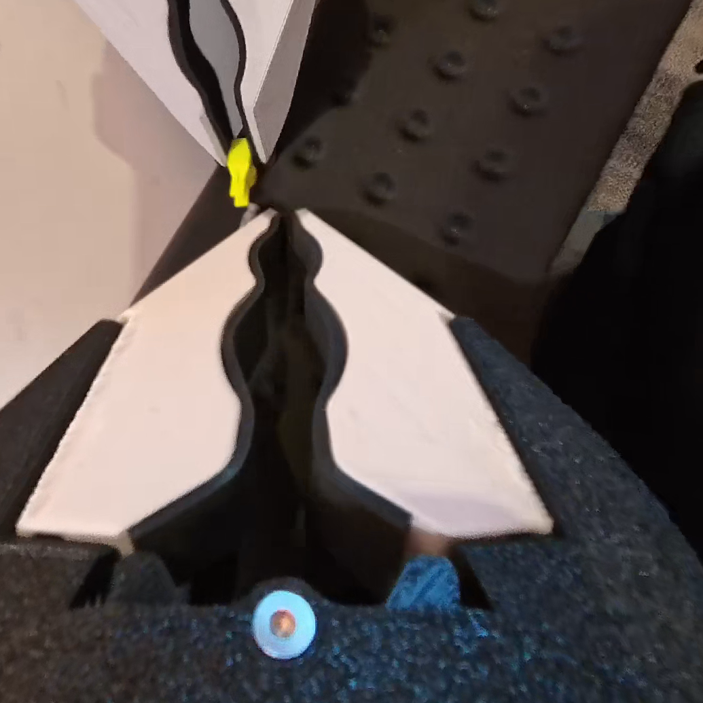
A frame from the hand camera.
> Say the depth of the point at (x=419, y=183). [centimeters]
15.3
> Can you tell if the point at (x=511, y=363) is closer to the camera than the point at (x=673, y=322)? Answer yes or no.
Yes.
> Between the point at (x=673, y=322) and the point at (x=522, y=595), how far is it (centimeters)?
17.6
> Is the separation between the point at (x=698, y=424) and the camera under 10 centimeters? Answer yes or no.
No.
